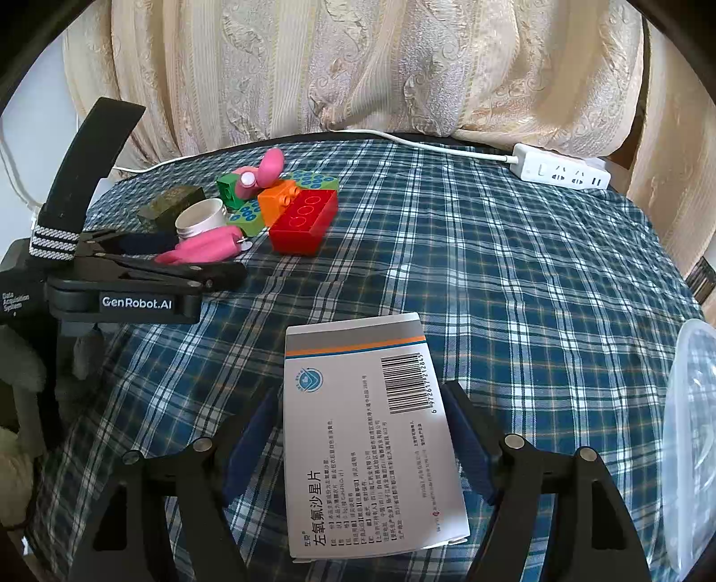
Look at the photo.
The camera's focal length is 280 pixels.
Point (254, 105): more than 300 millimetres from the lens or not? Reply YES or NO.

YES

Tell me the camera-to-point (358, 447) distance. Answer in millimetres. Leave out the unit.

91

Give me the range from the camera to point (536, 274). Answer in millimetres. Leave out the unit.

170

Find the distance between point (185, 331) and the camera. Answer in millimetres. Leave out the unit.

155

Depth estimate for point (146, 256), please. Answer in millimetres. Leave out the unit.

208

